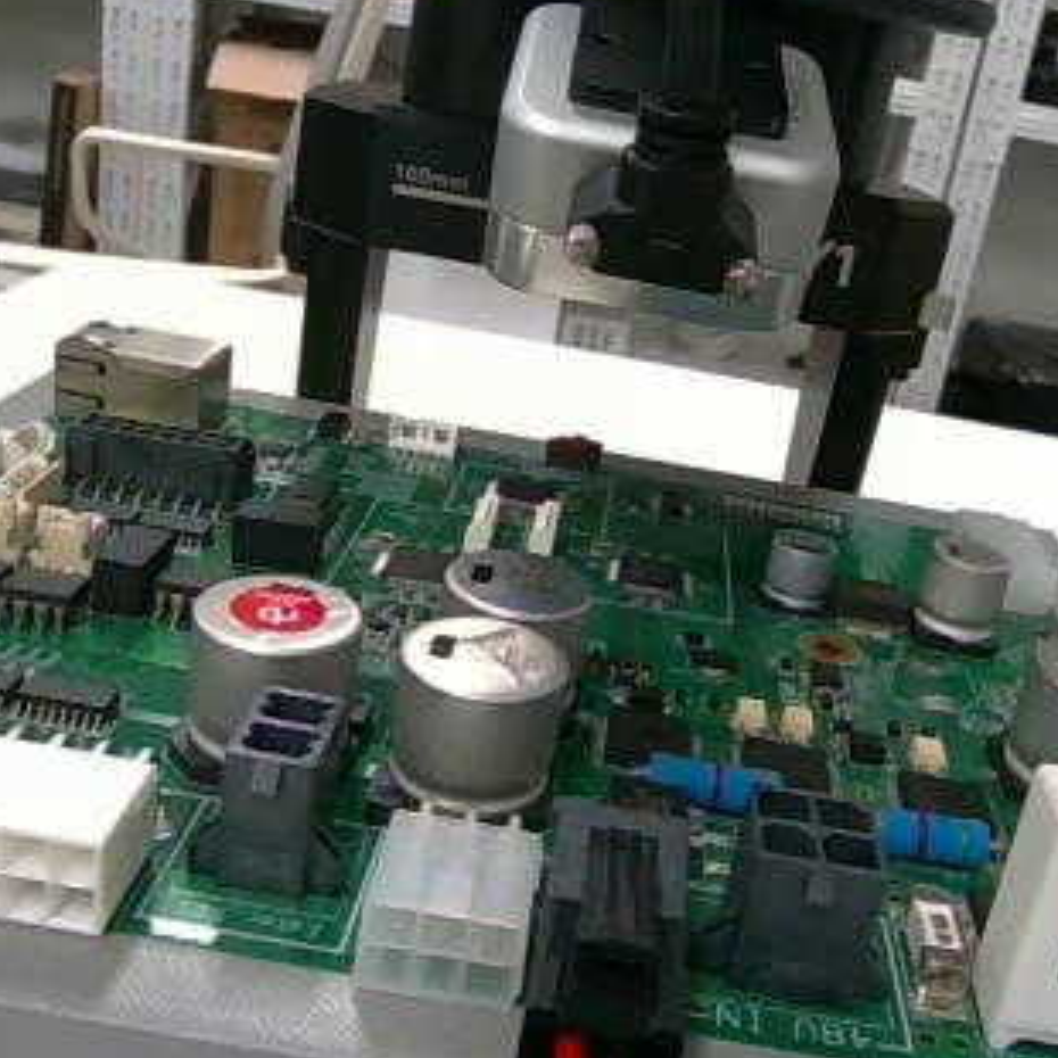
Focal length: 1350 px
- the black connector at x=813, y=912 width across: 0.014m
- depth reading for the small black plug: 0.114m
- real distance the white connector at x=452, y=926 to the black connector at x=813, y=912: 0.032m
- the white connector at x=452, y=926 distance from viewpoint: 0.113m
- the black connector at x=813, y=912 longest dimension: 0.019m
